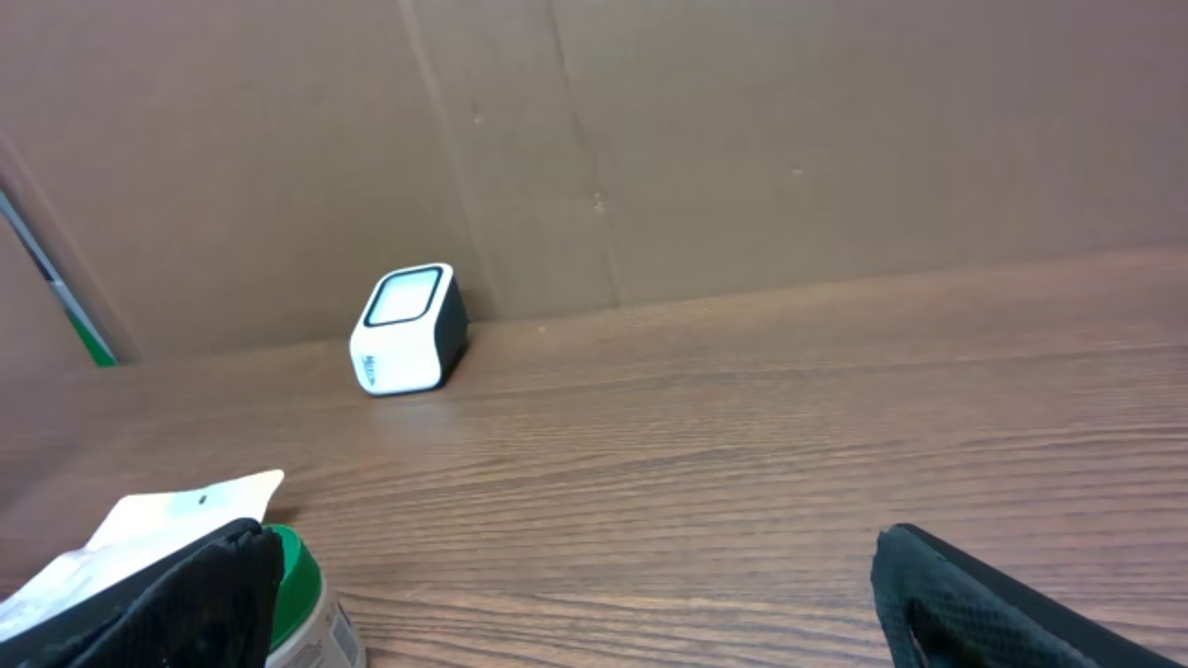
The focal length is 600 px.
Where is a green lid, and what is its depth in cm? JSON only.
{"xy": [299, 592], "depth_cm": 26.3}
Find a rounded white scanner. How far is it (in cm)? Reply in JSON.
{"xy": [411, 331], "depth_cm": 56.5}
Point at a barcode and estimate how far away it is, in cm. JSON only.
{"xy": [344, 637], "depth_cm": 28.9}
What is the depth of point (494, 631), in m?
0.313
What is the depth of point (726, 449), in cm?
40.1
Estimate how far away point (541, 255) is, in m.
0.661
